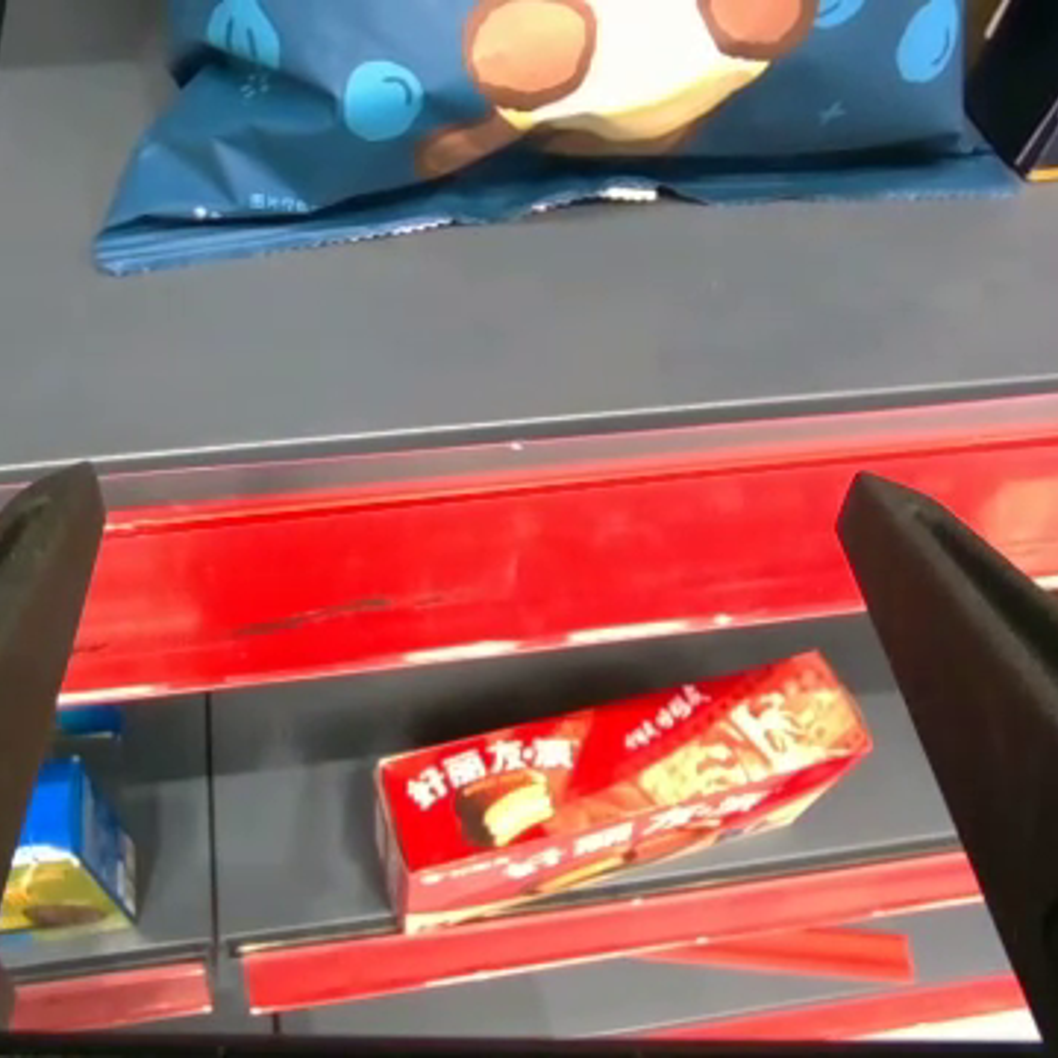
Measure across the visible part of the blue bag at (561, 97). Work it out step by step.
Actual size ~ 17.2 cm
Edges: (145, 137), (961, 60)
Apparent size = sqrt((961 - 145)**2 + (137 - 60)**2) = 820 px
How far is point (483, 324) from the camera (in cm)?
19.7
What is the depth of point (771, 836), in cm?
54.5
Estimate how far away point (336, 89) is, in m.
0.177
